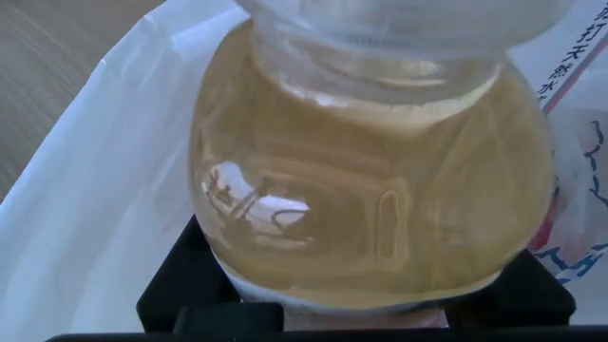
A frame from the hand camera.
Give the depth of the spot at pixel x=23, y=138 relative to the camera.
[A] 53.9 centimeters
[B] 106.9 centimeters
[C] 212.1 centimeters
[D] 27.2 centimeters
[D] 27.2 centimeters

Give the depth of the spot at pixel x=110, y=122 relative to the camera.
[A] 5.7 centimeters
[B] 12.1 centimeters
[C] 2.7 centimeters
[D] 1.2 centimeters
[B] 12.1 centimeters

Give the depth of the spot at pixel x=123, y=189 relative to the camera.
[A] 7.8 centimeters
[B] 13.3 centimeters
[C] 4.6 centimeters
[B] 13.3 centimeters

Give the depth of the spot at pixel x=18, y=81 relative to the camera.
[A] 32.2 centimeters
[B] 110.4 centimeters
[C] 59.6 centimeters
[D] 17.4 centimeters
[A] 32.2 centimeters

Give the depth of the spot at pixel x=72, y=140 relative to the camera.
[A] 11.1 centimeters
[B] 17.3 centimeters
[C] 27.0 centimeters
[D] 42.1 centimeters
[A] 11.1 centimeters

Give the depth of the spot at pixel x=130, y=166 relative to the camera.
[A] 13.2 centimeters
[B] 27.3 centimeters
[A] 13.2 centimeters

